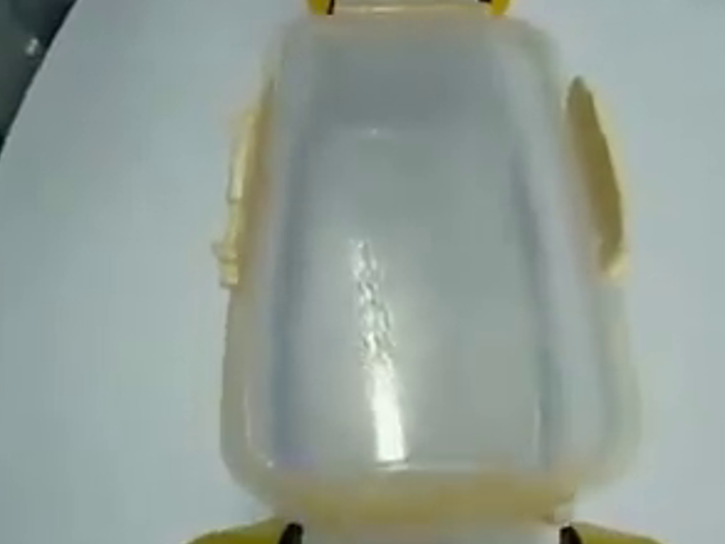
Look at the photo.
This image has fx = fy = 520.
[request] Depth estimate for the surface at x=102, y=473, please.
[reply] 18.7 cm.
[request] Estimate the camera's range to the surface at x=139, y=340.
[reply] 21.2 cm.
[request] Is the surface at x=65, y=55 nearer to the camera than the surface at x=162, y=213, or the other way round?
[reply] The surface at x=162, y=213.
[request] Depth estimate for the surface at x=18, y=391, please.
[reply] 20.4 cm.
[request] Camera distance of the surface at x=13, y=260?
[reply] 23.5 cm.
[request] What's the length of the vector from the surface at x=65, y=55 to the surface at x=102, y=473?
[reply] 28.1 cm.
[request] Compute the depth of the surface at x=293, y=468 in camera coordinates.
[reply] 18.3 cm.
